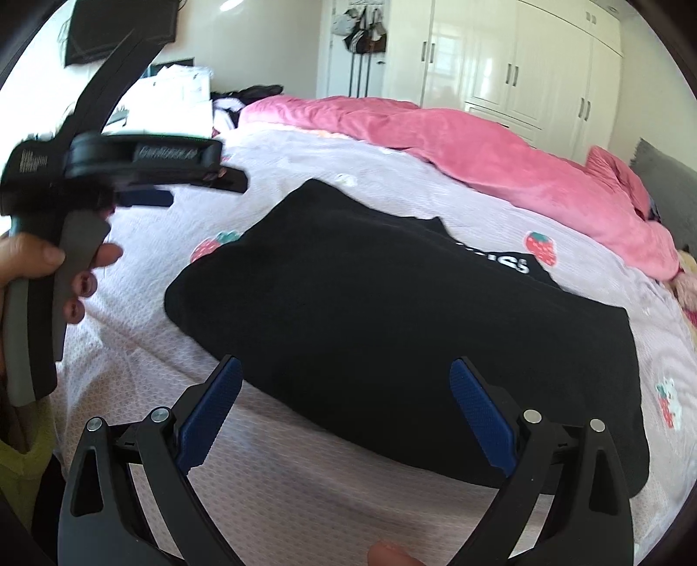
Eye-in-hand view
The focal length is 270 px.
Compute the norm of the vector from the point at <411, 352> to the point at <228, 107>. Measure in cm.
I get 187.4 cm.
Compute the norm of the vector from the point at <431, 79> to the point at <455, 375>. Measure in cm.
I get 272.6 cm.
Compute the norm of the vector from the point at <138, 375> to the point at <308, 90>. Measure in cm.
I get 353.0 cm.
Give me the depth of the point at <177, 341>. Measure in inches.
The depth is 6.4 in.
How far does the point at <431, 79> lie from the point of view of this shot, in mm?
1841 mm or so.
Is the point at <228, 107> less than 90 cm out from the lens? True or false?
False.
